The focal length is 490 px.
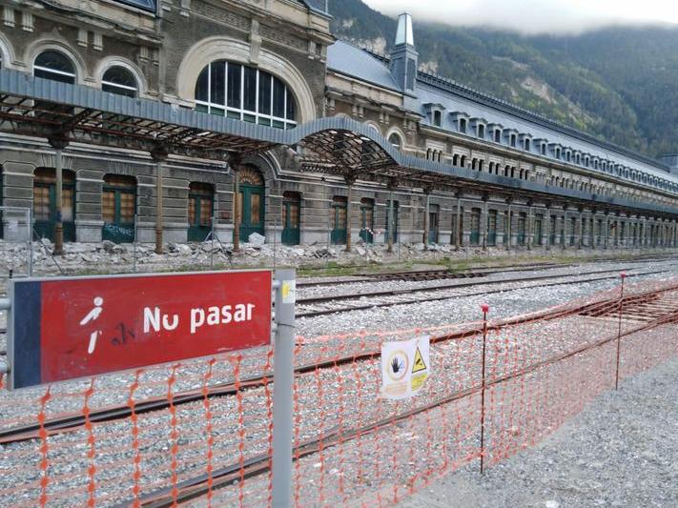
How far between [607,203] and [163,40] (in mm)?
43129

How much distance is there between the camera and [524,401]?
6.30m

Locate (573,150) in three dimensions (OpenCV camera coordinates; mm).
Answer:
(31204, -13820, 64691)

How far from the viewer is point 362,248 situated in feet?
105

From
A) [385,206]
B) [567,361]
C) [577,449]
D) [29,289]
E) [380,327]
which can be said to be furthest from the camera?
[385,206]

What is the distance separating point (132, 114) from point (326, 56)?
20029mm

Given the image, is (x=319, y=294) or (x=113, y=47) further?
(x=113, y=47)

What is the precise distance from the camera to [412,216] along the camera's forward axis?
4052 centimetres

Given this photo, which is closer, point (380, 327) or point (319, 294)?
point (380, 327)

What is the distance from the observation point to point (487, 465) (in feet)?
15.3

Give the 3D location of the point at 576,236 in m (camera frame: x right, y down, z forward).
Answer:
(30.30, -2.19, 62.06)

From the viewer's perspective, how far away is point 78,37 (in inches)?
896

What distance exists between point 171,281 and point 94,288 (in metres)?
0.33

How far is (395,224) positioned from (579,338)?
30323 mm

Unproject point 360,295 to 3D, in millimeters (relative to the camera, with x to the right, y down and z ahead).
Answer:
(642, 1220, 14293)

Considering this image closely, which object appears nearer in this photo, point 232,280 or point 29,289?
point 29,289

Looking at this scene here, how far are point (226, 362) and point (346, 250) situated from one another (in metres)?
22.2

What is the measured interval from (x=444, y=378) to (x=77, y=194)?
21582 millimetres

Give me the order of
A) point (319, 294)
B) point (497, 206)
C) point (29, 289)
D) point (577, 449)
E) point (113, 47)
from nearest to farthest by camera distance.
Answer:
point (29, 289) → point (577, 449) → point (319, 294) → point (113, 47) → point (497, 206)

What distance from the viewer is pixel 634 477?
14.9 ft

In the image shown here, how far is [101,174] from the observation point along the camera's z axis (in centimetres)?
2360

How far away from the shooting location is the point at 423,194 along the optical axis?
41.1 metres

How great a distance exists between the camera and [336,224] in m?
35.2
